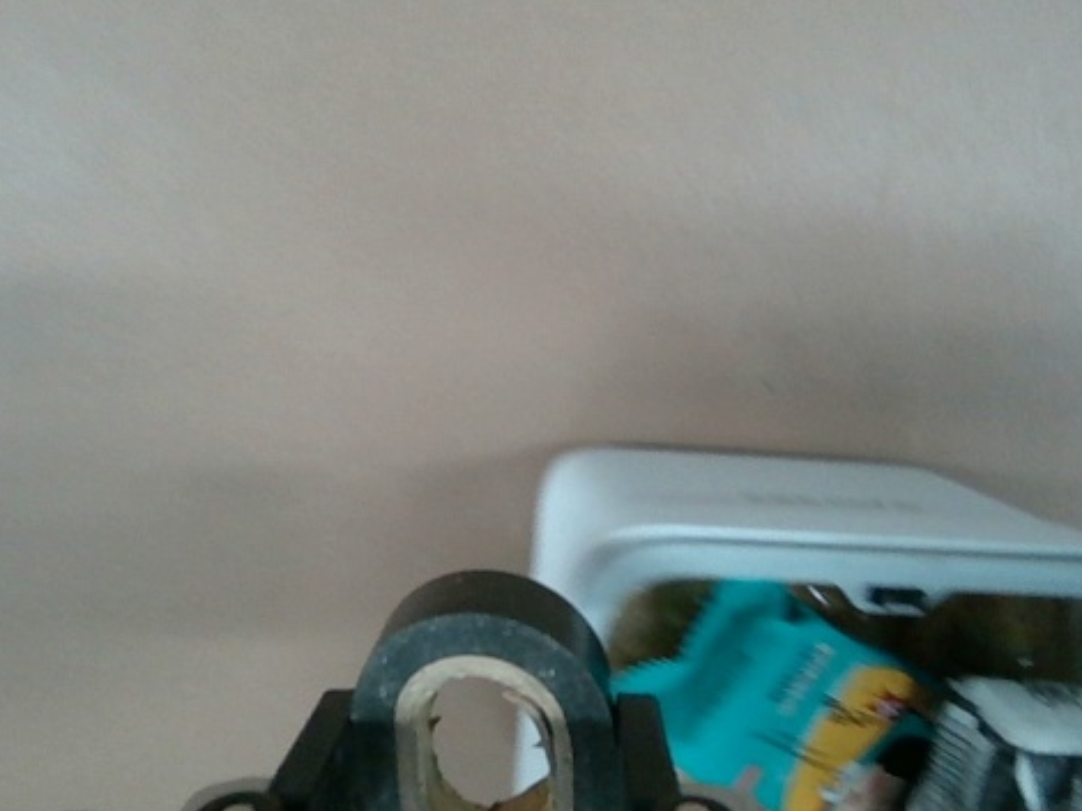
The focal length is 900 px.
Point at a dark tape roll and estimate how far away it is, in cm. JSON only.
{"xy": [493, 607], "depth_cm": 14.4}
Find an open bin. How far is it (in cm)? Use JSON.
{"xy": [719, 510], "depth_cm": 20.5}
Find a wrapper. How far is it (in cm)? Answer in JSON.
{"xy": [1062, 809], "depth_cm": 18.3}
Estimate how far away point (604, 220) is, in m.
0.29
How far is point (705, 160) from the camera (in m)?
0.29
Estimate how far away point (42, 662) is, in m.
0.31
